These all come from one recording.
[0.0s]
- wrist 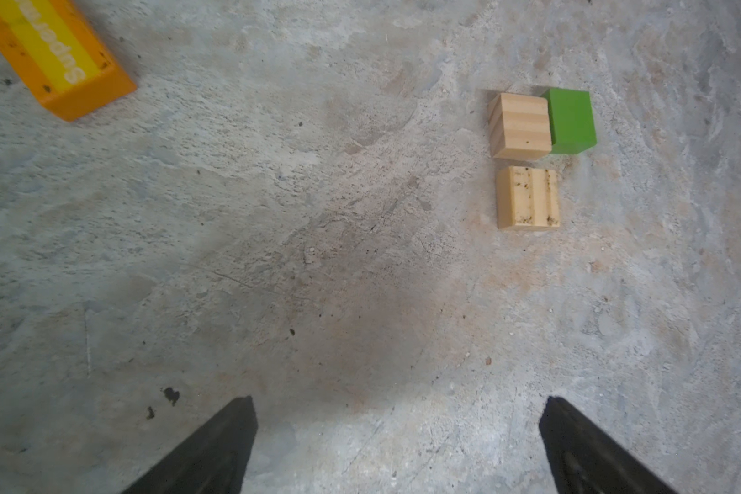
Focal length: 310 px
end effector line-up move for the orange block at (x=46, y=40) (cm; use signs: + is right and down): -13.0, -9.8
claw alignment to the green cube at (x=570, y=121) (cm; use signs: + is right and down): 10.1, -6.5
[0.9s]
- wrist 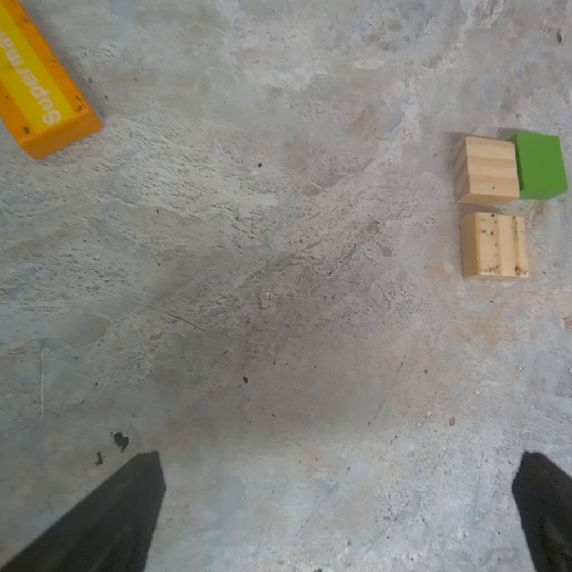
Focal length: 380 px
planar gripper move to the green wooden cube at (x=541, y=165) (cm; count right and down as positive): 11.3, -3.7
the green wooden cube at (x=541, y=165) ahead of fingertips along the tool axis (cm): 14.3
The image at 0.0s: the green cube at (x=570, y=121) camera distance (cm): 17.6
